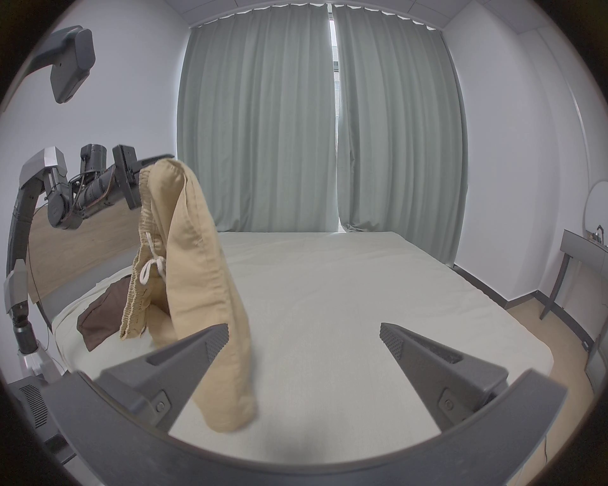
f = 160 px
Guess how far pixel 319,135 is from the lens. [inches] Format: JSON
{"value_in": 47.3}
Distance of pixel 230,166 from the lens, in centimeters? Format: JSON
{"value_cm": 131.8}
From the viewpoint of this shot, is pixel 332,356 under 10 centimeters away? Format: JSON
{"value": false}
